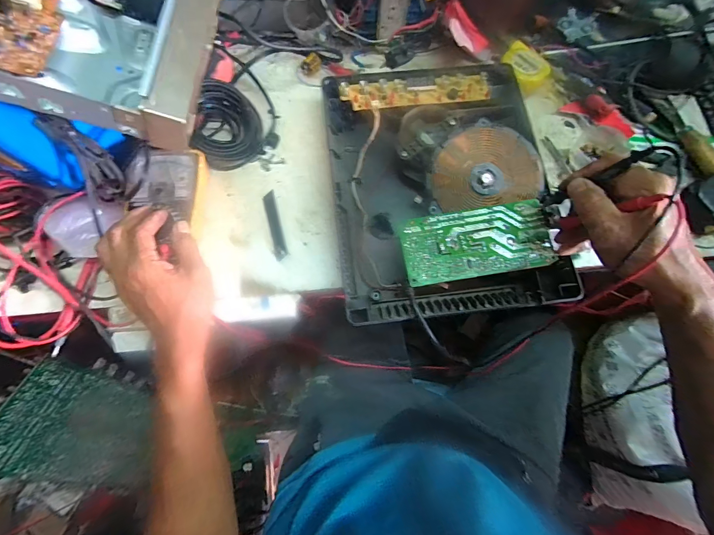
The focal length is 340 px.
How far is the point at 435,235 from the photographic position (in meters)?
0.394

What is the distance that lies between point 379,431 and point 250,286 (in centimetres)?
31.0

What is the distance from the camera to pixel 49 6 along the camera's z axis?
0.303 meters

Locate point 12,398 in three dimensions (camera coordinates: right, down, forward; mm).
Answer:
(-455, 173, 446)

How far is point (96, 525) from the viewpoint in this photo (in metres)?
0.640

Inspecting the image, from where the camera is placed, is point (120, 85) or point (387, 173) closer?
point (120, 85)

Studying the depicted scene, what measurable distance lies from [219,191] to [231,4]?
0.275 metres

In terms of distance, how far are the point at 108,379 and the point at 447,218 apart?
1.957ft

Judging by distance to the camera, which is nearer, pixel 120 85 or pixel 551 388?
pixel 120 85

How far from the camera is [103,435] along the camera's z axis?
0.567m

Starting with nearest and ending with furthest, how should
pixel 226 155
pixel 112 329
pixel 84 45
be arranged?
pixel 84 45 < pixel 112 329 < pixel 226 155

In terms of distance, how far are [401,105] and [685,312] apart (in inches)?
14.95

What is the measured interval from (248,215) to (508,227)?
1.070ft

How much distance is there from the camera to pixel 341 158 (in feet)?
1.486

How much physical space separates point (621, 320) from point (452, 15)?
56.2 cm

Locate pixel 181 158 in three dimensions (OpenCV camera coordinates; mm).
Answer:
(-227, -141, 436)

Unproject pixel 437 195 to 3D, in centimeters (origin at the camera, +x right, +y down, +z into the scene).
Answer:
(10.0, -9.0, 42.0)

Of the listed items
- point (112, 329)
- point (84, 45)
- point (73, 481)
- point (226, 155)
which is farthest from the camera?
point (73, 481)

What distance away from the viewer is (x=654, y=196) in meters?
0.263

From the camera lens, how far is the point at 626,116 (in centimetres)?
48.9

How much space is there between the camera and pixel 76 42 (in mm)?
316

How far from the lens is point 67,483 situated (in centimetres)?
53.0

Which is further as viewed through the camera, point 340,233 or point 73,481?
point 73,481
